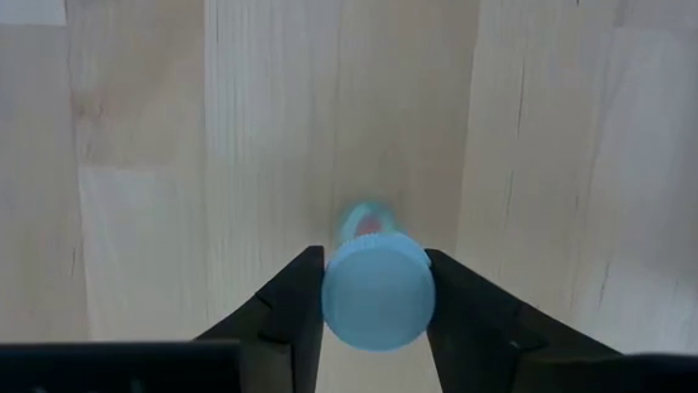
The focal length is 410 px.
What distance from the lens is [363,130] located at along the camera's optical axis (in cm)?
14.5

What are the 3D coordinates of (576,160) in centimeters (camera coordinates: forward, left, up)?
(14.7, -8.2, 1.3)

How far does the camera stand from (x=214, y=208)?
0.149 meters

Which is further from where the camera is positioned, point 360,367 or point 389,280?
point 360,367

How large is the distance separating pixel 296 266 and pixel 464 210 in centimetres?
8.0

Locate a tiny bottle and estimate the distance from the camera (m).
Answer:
(374,297), 0.087 m

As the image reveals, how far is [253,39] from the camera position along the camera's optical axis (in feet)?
0.455

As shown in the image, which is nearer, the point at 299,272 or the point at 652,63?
the point at 299,272

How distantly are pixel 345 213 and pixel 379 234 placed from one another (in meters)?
0.059

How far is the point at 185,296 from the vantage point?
15.5cm

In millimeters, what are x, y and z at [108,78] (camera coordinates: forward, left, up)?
(140, 84, 41)

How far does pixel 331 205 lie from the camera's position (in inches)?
5.87

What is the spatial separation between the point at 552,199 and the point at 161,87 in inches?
5.73

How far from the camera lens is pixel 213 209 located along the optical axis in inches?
5.86

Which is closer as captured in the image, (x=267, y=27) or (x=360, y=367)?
(x=267, y=27)

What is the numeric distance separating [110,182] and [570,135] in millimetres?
167

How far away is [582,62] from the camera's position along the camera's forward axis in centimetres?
14.1

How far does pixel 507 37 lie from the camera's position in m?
0.140
